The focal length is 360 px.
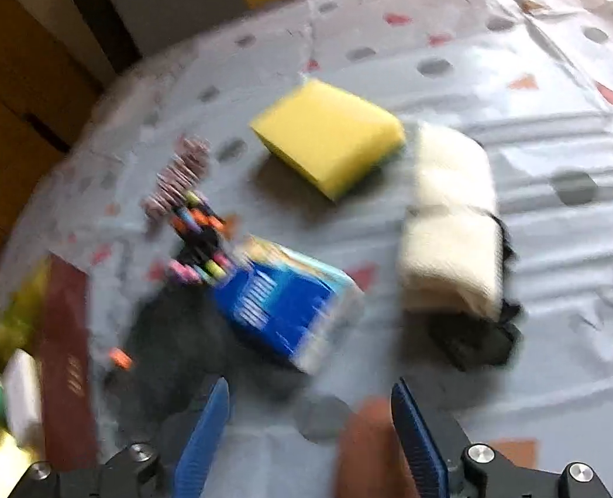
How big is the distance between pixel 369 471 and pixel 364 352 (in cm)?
7.4

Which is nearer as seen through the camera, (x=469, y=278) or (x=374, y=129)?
(x=469, y=278)

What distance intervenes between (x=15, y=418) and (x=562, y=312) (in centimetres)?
45.8

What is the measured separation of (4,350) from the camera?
340 millimetres

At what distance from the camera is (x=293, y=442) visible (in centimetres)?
16.3

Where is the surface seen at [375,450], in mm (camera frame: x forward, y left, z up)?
(111, -24, -71)

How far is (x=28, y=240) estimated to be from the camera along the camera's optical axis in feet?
1.775

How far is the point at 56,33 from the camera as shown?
1.009 metres

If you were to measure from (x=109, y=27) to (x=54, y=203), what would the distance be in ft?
2.306

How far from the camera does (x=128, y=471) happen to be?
0.205 ft

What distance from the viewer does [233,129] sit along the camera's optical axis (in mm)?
347

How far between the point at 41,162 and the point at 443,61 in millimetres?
1293

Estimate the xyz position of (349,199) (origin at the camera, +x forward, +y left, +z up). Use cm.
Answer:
(23.3, -2.8, 3.3)

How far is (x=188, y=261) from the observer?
21.6 cm

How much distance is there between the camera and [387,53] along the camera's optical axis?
0.316 meters

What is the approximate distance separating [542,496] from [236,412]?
0.165 m

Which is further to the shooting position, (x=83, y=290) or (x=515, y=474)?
(x=83, y=290)

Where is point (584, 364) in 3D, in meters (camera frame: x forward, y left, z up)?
(0.124, -0.130, -0.050)

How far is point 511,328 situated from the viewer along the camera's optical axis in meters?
0.132

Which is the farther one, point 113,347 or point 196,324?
point 113,347

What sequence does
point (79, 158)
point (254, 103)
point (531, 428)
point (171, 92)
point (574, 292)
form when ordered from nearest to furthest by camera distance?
point (531, 428) → point (574, 292) → point (254, 103) → point (171, 92) → point (79, 158)

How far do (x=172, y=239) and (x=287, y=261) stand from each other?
0.138 m

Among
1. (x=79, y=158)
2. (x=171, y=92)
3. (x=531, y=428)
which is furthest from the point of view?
(x=79, y=158)
